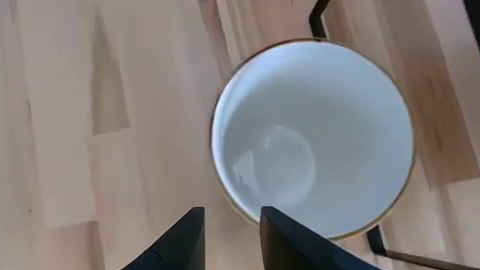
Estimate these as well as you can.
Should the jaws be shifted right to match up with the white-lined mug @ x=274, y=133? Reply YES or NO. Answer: YES
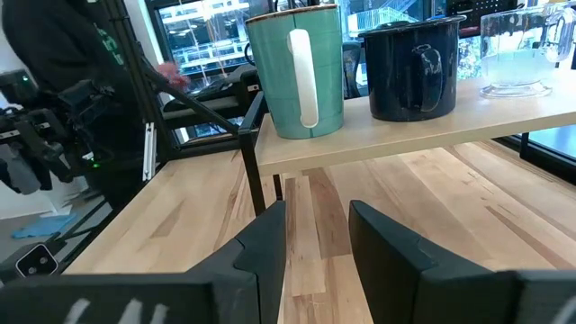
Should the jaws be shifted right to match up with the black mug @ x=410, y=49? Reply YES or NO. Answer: YES
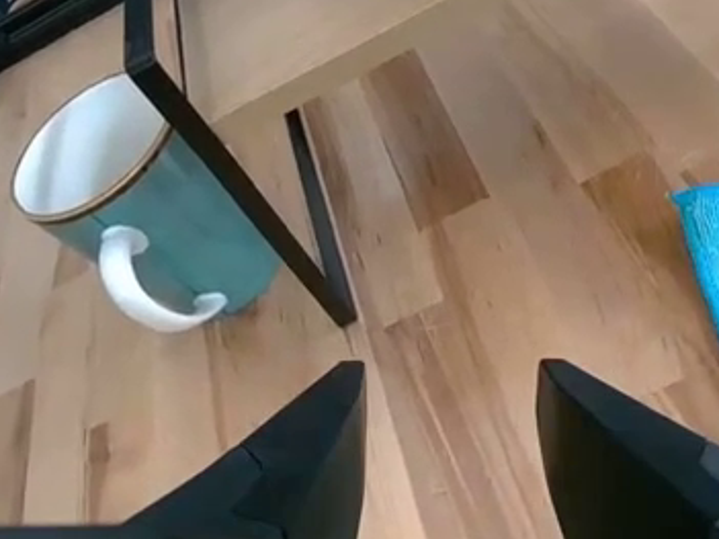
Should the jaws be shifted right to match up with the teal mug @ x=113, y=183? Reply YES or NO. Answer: NO
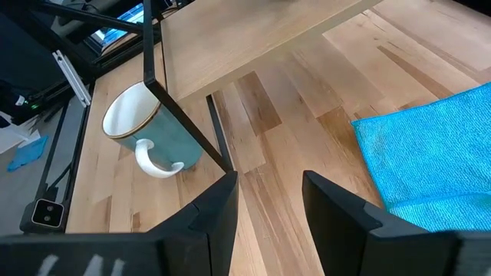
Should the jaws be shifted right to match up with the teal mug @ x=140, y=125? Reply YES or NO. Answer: NO
